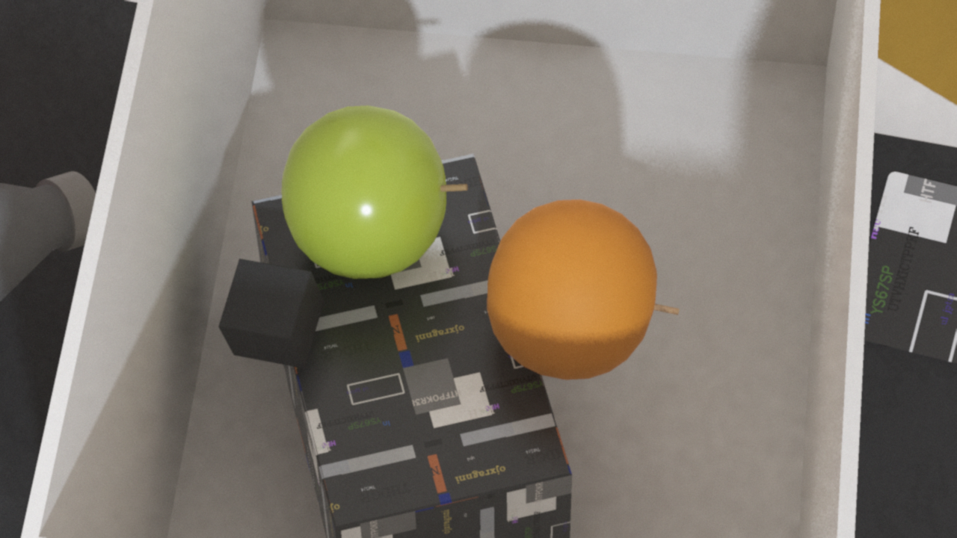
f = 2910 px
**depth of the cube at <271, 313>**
109.9 centimetres.

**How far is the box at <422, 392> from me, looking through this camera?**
111.3 centimetres.

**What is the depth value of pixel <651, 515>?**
115.9 centimetres.

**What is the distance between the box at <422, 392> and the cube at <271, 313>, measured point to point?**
6.6 centimetres.

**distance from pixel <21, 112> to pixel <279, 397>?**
18.8 centimetres.

